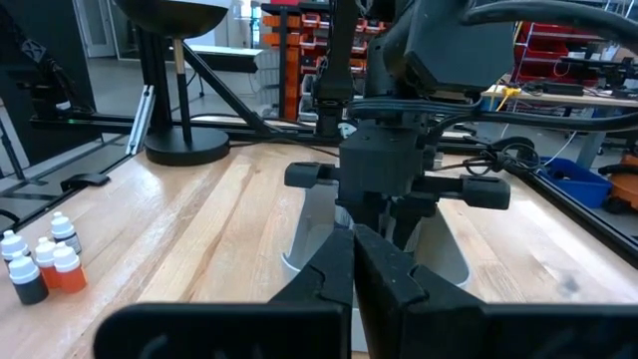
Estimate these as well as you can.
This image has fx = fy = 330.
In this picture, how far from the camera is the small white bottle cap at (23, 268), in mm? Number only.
270
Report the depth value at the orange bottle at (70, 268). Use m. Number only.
0.286
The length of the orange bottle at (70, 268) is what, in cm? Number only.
4.8
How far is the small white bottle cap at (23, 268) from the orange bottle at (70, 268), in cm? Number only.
3.1
